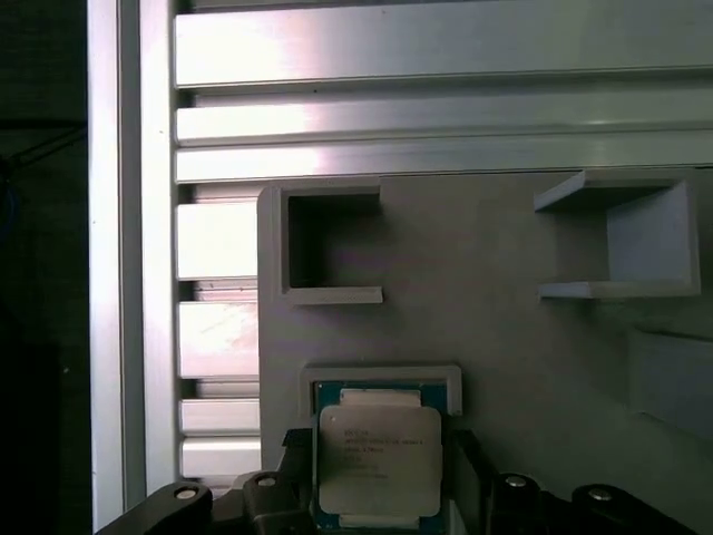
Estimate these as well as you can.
Operator: I want to know how far the spot at pixel <298, 344> is from the camera.
Robot: About 17.1 centimetres.
Operator: Hey, which is nearer the camera, the spot at pixel <300, 516> or the spot at pixel <543, 382>?
Robot: The spot at pixel <300, 516>.
Operator: How much distance lies between the spot at pixel <543, 382> and the spot at pixel <124, 33>, point to point?
Robot: About 22.2 centimetres.
Operator: How far away from the viewer does the spot at pixel <248, 39> sit?
Robot: About 18.2 centimetres.
Operator: Measure the spot at pixel <212, 197> to the spot at pixel <248, 39>, straight line.
Robot: About 6.7 centimetres.
Operator: Tell me how far into the scene the spot at pixel <598, 378> sits, measured from the camera.
Robot: About 16.7 centimetres.
